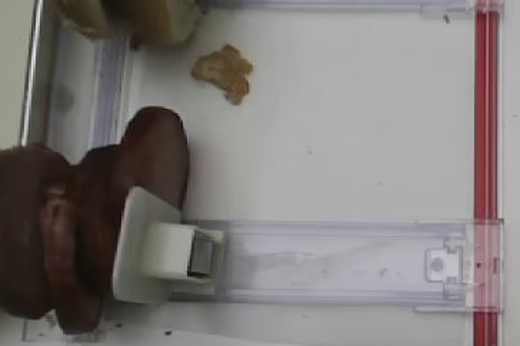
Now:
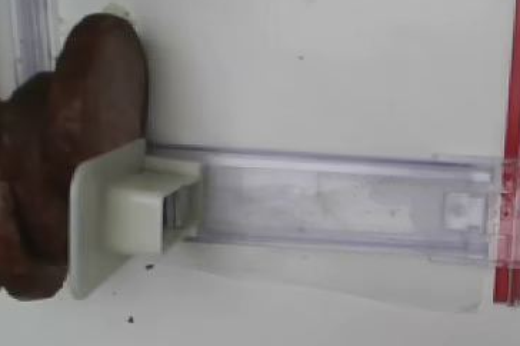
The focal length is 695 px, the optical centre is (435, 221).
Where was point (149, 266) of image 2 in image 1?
[167, 333]
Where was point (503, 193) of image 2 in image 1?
[475, 246]
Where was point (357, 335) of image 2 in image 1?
out of view
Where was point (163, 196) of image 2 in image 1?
[194, 230]
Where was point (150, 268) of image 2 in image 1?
[169, 334]
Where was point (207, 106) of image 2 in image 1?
[233, 191]
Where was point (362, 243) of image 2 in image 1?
[356, 300]
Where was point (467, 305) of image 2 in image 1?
out of view
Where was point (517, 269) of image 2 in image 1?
[492, 313]
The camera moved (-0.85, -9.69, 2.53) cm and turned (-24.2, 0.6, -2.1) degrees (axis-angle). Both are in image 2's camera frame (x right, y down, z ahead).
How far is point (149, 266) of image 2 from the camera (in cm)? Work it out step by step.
In image 1: (167, 333)
Lens distortion: small
Corrected for the turn = (167, 333) rotated by (24.2, -0.6, 2.1) degrees = (153, 23)
Parallax in y = 23 − 266 = -243 px
Pixels from centre = 23 − 221 = -198 px
Depth = (focal length × move down − pixels from centre × move ahead) / parallax = (695 × (-9.69) − (-198) × 2.53) / (-243) = (-6734.55 − (-500.94)) / (-243) = -6233.61 / (-243) = 25.7 cm
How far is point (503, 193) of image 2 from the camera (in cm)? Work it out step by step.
In image 1: (475, 246)
Lens distortion: small
Corrected for the turn = (475, 246) rotated by (24.2, -0.6, 2.1) degrees = (475, -60)
Parallax in y = -60 − 193 = -253 px
Pixels from centre = -60 − 221 = -281 px
Depth = (focal length × move down − pixels from centre × move ahead) / parallax = (695 × (-9.69) − (-281) × 2.53) / (-253) = (-6734.55 − (-710.93)) / (-253) = -6023.62 / (-253) = 23.8 cm
